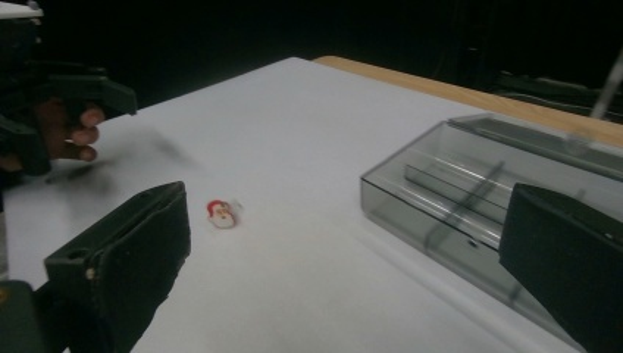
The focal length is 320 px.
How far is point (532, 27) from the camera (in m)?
1.425
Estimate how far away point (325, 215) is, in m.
0.283
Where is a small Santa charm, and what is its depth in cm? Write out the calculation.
Pixel: (221, 218)
Opposite edges: (221, 200), (221, 227)
Apparent size = 227 - 200 = 27 px
Actual size ≈ 2.4 cm
Distance = focal length · actual size / apparent size = 320 · 2.4 / 27 = 28.4 cm
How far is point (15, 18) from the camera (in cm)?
26.3
